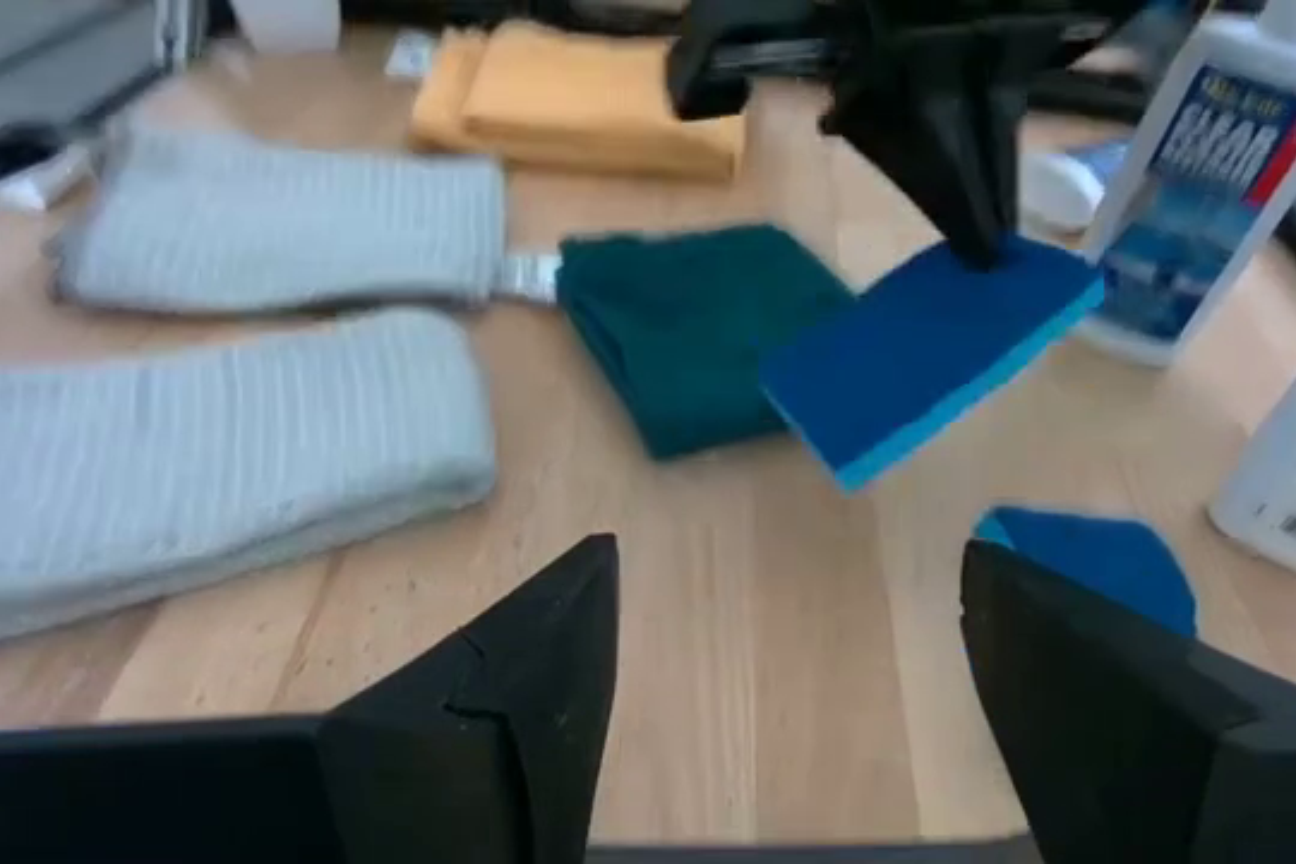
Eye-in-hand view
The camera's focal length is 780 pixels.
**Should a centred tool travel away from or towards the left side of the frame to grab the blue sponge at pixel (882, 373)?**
away from

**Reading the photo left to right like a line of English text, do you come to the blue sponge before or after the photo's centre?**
after

